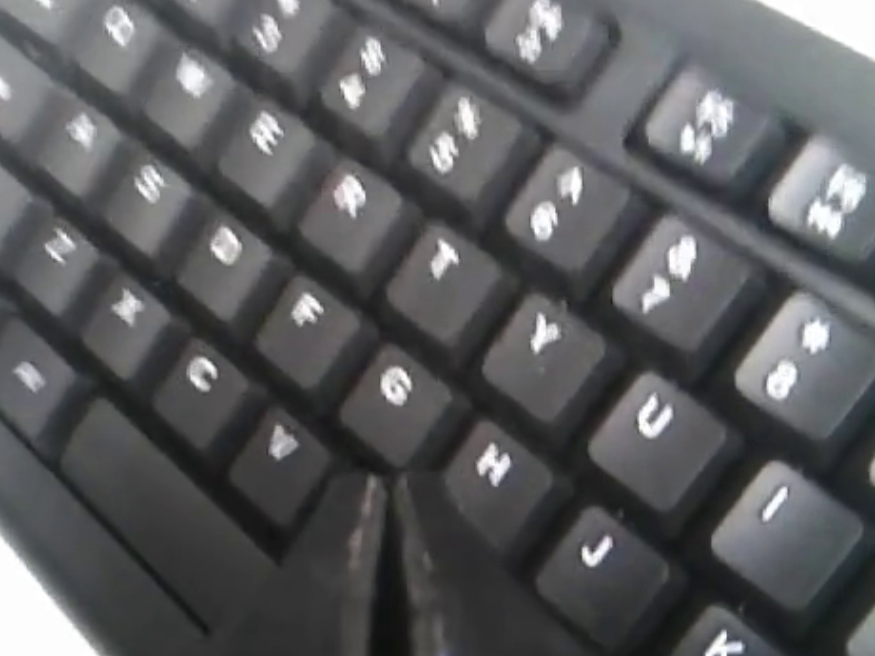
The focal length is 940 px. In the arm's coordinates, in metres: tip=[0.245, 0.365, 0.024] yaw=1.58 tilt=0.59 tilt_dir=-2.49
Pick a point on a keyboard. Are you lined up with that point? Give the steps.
Keyboard: at (252, 204)
Going straight down, the gripper lands at: (434, 569)
Error right in the image ≈ -0.033 m
Error up in the image ≈ 0.057 m
Image right, in the arm's axes = (cos(yaw), sin(yaw)) = (cos(1.58), sin(1.58)) = (-0.009, 1.000)
Image up, in the arm's axes = (-sin(yaw), cos(yaw)) = (-1.000, -0.009)
Move = error right × image right + error up × image up = -0.033 × (-0.009, 1.000) + 0.057 × (-1.000, -0.009) = (-0.057, -0.034) m
Goal = tip + move = (0.245, 0.365) + (-0.057, -0.034) = (0.188, 0.331) m
Length of the move = √((-0.057)² + (-0.034)²) = 0.066 m
Lined up (within 0.02 m)? 0.066 ≥ 0.02, so no
